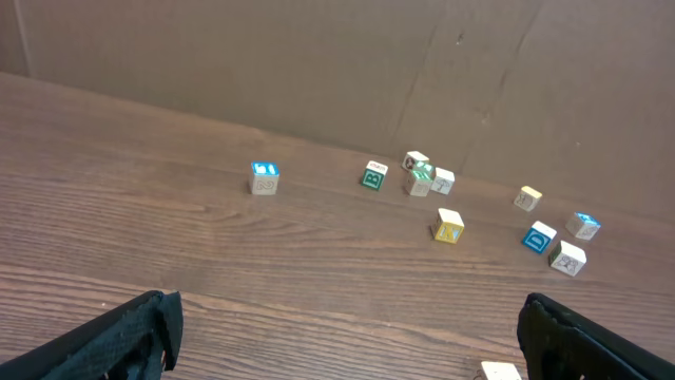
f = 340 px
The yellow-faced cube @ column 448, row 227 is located thirty-seven centimetres from the end effector's fingertips.
